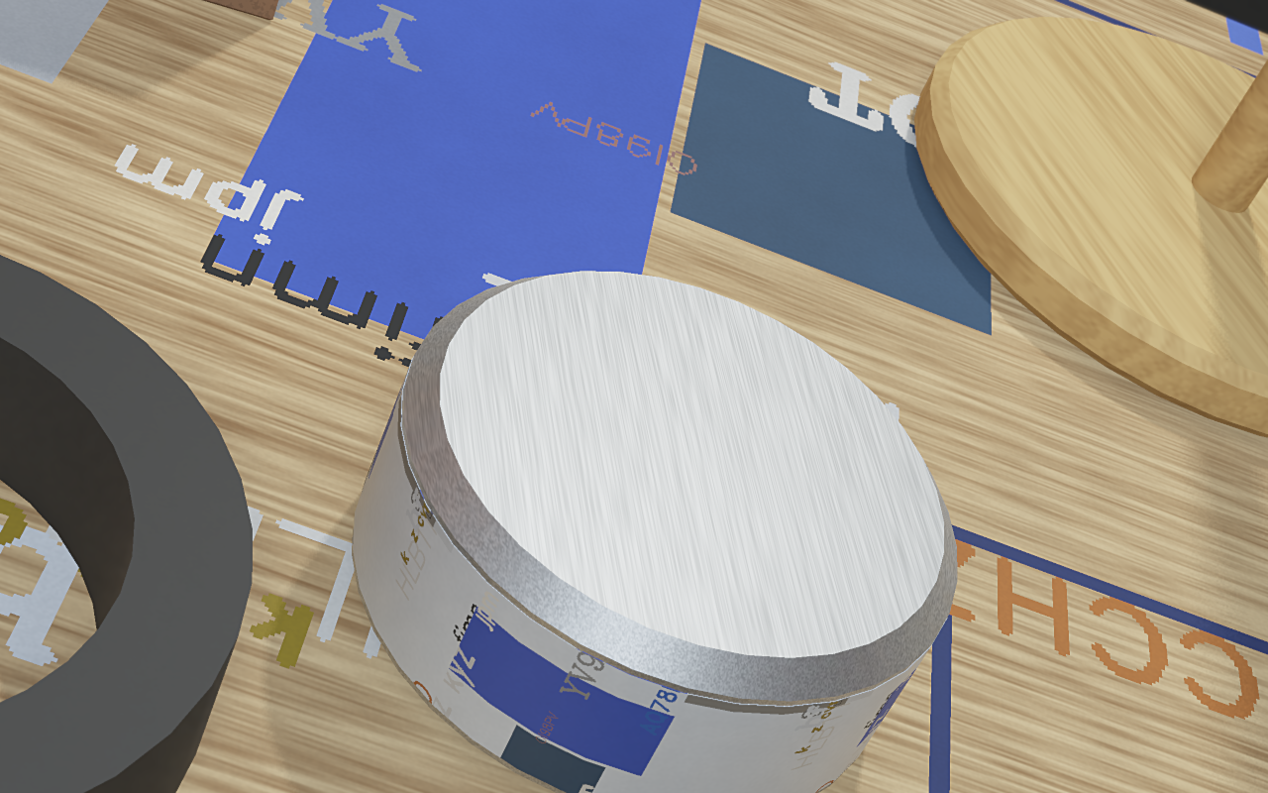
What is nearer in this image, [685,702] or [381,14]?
[685,702]

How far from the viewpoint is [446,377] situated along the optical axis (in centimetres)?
30.2

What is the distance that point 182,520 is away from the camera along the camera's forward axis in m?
0.280

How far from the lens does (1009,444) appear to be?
15.75 inches

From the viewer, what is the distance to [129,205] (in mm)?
361

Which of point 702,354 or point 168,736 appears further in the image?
point 702,354

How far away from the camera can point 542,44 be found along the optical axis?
1.465ft

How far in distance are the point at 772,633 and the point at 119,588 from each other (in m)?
0.085

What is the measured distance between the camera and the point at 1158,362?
42.3 cm

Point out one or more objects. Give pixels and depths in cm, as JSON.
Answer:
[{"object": "can", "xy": [649, 540], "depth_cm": 29.2}]

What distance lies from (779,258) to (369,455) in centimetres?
11.3

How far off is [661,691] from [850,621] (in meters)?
0.030

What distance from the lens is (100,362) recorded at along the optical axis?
29.6 centimetres

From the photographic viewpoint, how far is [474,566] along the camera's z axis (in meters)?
0.283

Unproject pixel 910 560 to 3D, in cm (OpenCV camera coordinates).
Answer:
(3.9, 2.3, 30.8)

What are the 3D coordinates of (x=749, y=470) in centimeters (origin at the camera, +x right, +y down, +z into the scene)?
(1.6, 1.1, 31.0)

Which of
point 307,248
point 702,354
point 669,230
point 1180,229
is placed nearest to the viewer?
point 702,354

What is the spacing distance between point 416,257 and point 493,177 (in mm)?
33
